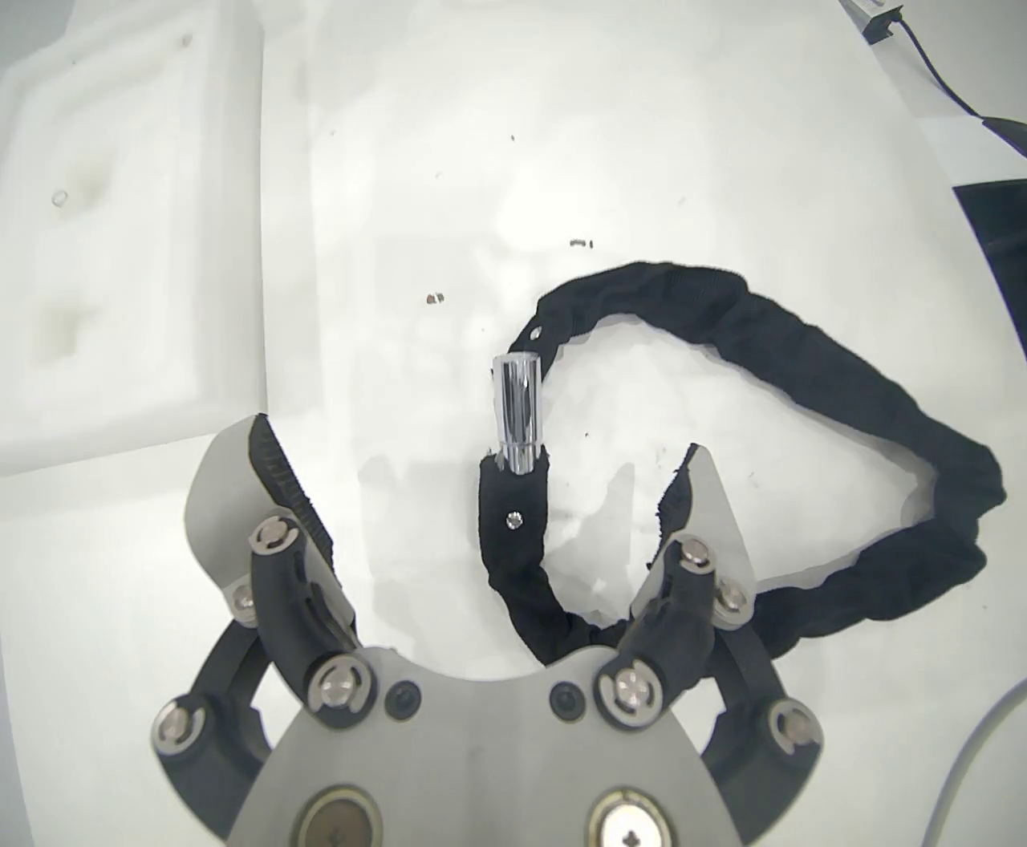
> For my lab report, what is the width of the short silver cylinder?
17 millimetres
> depth of the lock
[A] 72 millimetres
[B] 158 millimetres
[C] 33 millimetres
B
> How long would the short silver cylinder be if I held it up to a ruler?
[A] 34 millimetres
[B] 48 millimetres
B
> What's the camera depth reading for the short silver cylinder?
[A] 148 millimetres
[B] 69 millimetres
A
